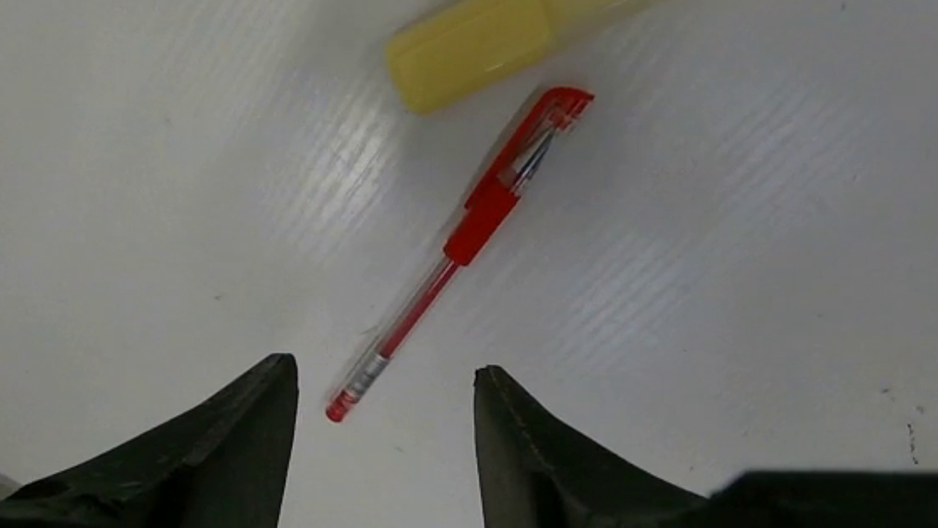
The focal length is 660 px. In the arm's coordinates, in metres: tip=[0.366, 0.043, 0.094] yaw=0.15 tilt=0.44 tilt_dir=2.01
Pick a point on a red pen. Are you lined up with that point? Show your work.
Red pen: at (560, 106)
Spot straight below the gripper: (426, 240)
Error right in the picture ~ 0.040 m
Error up in the picture ~ 0.046 m
Picture right, in the arm's axes = (cos(yaw), sin(yaw)) = (cos(0.15), sin(0.15)) = (0.989, 0.149)
Picture up, in the arm's axes = (-sin(yaw), cos(yaw)) = (-0.149, 0.989)
Move = error right * picture right + error up * picture up = 0.040 * (0.989, 0.149) + 0.046 * (-0.149, 0.989) = (0.033, 0.051) m
Goal = tip + move = (0.366, 0.043) + (0.033, 0.051) = (0.399, 0.094) m
Distance to move = sqrt(0.033**2 + 0.051**2) = 0.061 m
Lined up (within 0.02 m)? 0.061 >= 0.02, so no
